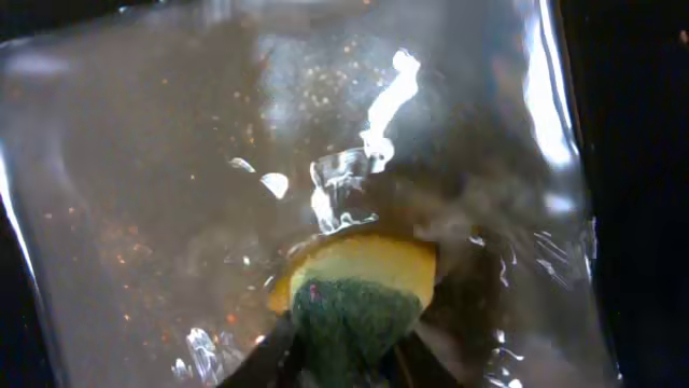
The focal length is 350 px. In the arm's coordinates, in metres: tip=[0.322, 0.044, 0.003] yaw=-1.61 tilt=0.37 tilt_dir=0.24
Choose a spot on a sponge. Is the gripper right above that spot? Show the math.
Sponge: at (361, 282)
Where the gripper would land: (340, 321)
Offset right in the image ~ 0.005 m
Offset up in the image ~ 0.015 m
Image right, in the arm's axes = (cos(yaw), sin(yaw)) = (cos(-1.61), sin(-1.61)) = (-0.039, -0.999)
Image up, in the arm's axes = (-sin(yaw), cos(yaw)) = (0.999, -0.039)
Move = offset right * image right + offset up * image up = 0.005 * (-0.039, -0.999) + 0.015 * (0.999, -0.039) = (0.015, -0.006) m
New position = tip + move = (0.322, 0.044) + (0.015, -0.006) = (0.337, 0.038) m
Distance to move = sqrt(0.015**2 + (-0.006)**2) = 0.016 m
Lined up (within 0.02 m)? 0.016 < 0.02, so yes
